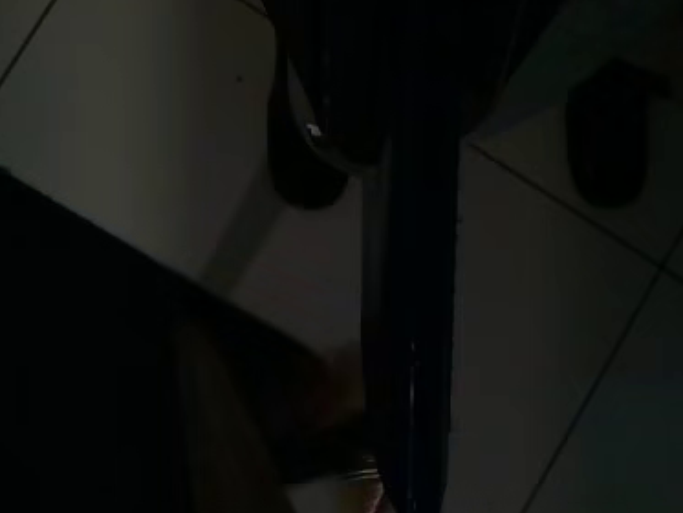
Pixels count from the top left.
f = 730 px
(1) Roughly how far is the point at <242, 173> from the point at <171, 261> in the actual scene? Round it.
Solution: 4 inches
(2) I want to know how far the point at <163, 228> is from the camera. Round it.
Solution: 25 inches
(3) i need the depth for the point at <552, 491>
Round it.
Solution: 27 inches
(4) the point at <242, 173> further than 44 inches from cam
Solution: nope
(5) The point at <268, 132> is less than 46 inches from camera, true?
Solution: yep
